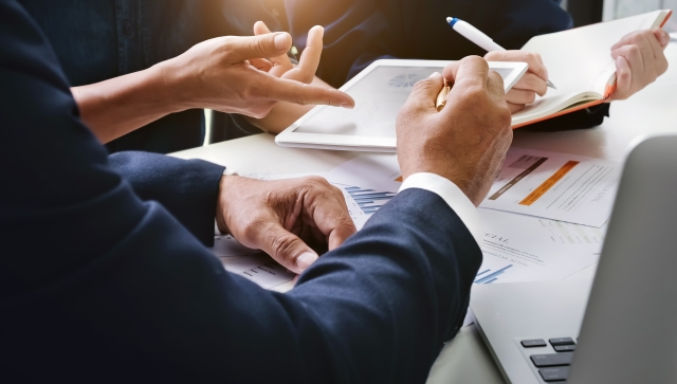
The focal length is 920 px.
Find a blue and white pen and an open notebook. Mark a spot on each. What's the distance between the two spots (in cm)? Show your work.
Blue and white pen: at (478, 37), depth ≈ 97.9 cm
Open notebook: at (580, 66), depth ≈ 100.0 cm
Gap in the image plane ≈ 11.7 cm
Depth gap = 100.0 − 97.9 = 2.1 cm
Total distance = √(gap in the image plane² + depth gap²) = √(11.7² + 2.1²) = 11.9 cm
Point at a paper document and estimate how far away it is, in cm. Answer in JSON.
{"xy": [555, 186], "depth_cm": 84.4}
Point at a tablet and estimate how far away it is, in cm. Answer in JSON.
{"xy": [374, 107], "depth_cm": 94.1}
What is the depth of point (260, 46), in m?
0.819
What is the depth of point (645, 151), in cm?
50.9
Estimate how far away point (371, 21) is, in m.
1.162
